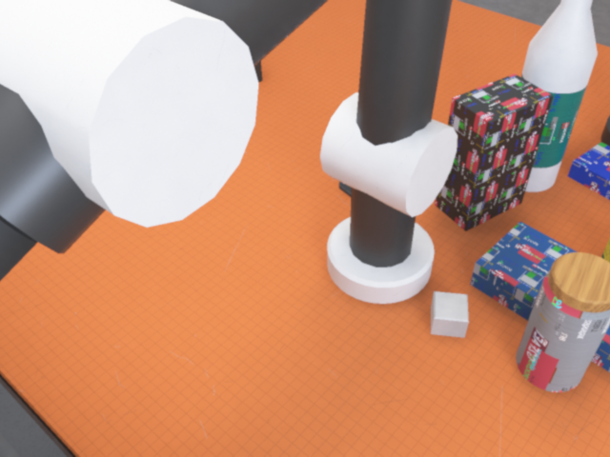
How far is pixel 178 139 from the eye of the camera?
261mm

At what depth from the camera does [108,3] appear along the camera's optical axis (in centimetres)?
24.5

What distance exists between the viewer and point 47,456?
0.41m

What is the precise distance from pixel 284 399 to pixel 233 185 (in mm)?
337

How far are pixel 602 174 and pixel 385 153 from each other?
1.272 feet

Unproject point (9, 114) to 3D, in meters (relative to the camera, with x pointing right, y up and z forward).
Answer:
(-0.117, 0.045, 0.244)

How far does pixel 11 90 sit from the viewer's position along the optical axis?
24.8 cm

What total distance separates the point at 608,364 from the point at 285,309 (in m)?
0.33

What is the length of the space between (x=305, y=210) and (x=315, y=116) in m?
0.22

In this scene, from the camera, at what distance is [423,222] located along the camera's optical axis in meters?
0.78

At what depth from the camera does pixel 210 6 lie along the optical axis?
0.28 m

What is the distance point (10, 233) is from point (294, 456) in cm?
38.0

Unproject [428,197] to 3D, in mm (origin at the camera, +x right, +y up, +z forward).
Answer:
(122, 31, 607)

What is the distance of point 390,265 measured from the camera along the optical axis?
2.201 ft

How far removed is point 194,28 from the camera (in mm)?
241

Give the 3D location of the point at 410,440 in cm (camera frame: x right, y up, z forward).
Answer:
(9.7, -19.6, 56.4)

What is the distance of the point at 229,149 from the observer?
0.29m

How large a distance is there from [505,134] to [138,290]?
0.45m
